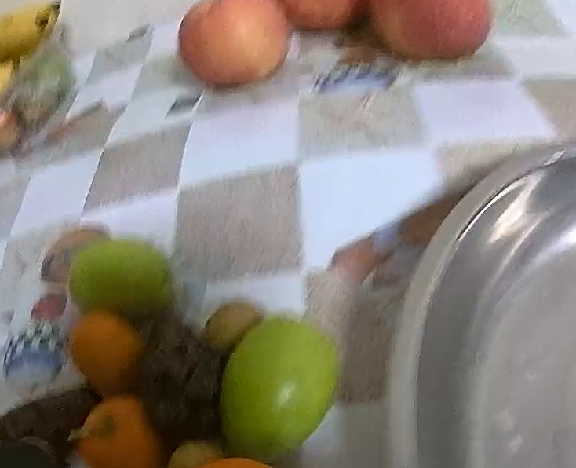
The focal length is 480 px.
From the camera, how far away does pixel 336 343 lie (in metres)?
0.182

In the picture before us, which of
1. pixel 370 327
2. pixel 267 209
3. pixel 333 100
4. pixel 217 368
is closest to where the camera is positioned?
pixel 217 368

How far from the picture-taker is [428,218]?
20.2cm

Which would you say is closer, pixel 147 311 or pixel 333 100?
pixel 147 311

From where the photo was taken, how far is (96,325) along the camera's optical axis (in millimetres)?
179

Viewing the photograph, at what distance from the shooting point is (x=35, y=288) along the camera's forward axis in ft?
0.810

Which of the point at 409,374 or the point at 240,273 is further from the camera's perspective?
the point at 240,273

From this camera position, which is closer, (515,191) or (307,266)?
(515,191)

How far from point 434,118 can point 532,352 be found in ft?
0.422

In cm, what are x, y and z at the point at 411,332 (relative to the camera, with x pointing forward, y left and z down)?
(14.3, -3.8, 2.9)

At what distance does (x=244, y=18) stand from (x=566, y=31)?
0.722 ft

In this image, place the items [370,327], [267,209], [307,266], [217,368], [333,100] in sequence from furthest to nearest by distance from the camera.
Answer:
1. [333,100]
2. [267,209]
3. [307,266]
4. [370,327]
5. [217,368]

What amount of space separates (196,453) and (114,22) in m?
0.411

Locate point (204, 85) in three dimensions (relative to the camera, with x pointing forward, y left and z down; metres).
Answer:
(0.323, 0.054, -0.105)

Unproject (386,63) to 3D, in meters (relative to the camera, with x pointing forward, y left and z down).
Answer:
(0.284, -0.062, -0.108)

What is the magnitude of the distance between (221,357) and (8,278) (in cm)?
17.6

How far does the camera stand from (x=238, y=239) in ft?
0.732

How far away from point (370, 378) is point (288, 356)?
0.132ft

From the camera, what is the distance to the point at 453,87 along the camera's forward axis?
25.2cm

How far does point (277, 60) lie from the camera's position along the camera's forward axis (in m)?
0.294

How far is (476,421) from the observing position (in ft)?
0.478

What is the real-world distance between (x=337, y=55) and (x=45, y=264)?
0.737 feet

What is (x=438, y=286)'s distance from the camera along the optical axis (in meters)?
0.152
